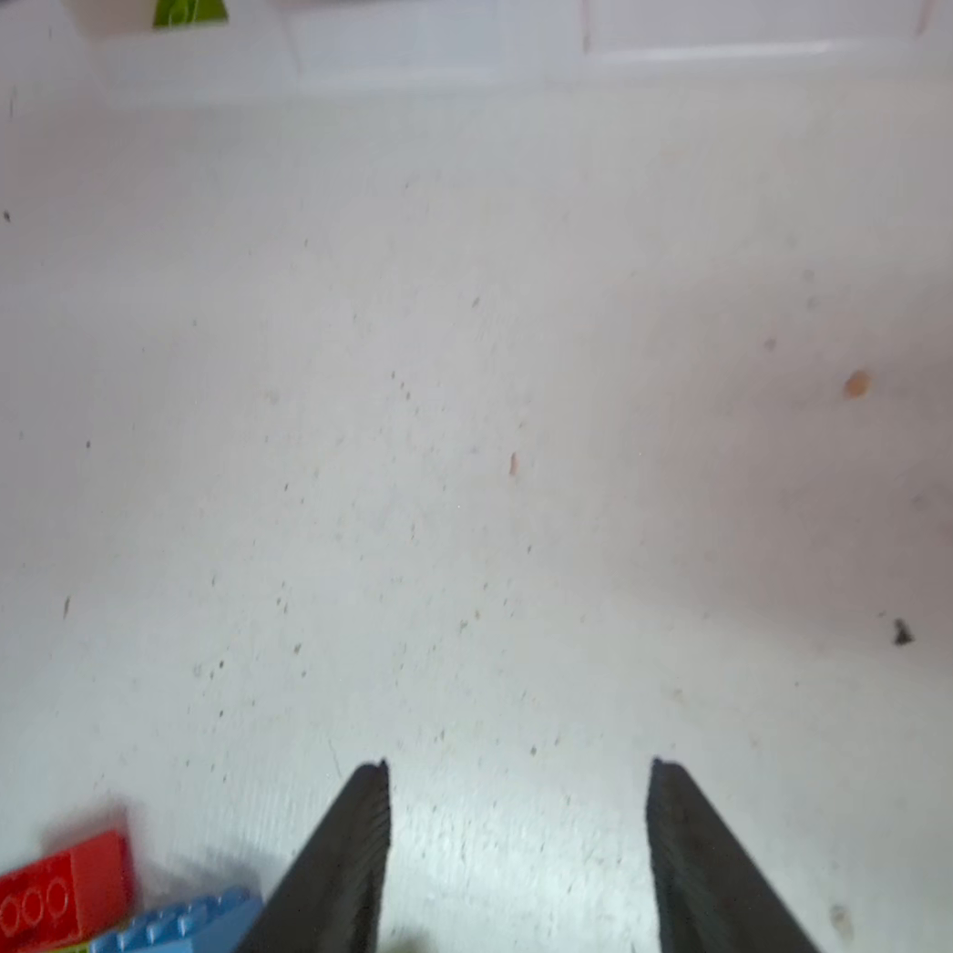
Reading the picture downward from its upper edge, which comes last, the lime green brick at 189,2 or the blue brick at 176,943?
the blue brick

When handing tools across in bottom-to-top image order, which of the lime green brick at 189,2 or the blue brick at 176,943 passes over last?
the lime green brick

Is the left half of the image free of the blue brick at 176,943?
no

